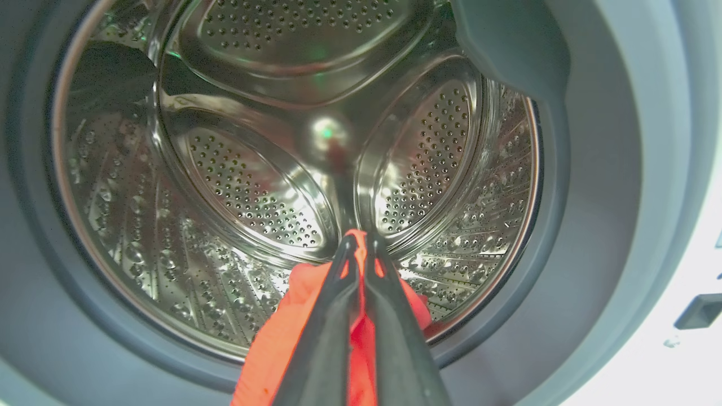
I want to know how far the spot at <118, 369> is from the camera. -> 17.3 centimeters
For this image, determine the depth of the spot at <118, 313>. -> 19.5 centimeters
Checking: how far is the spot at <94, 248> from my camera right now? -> 18.9 centimeters
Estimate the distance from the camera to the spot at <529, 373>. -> 13.8 centimeters
